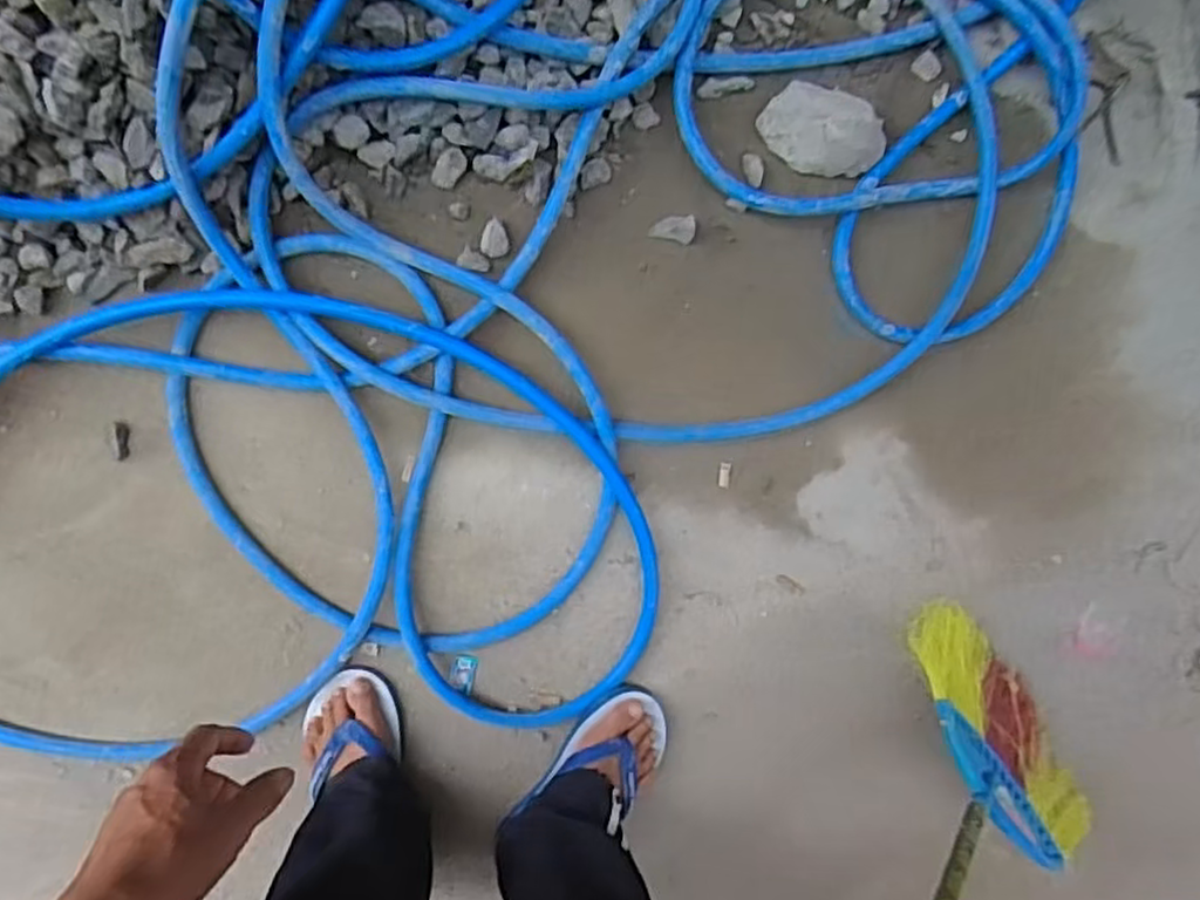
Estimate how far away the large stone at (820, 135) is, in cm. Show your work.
Edges: (755, 129), (884, 129)
Actual size ≈ 14.1 cm
Size in the image = 884 - 755 = 129 px
Focal length ≈ 820 px
Depth = focal length × actual size / size in the image = 820 × 14.1 / 129 = 89.6 cm
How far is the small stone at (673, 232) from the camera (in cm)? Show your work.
Edges: (649, 230), (697, 230)
Actual size ≈ 5.3 cm
Size in the image = 697 - 649 = 48 px
Depth = focal length × actual size / size in the image = 820 × 5.3 / 48 = 90.5 cm
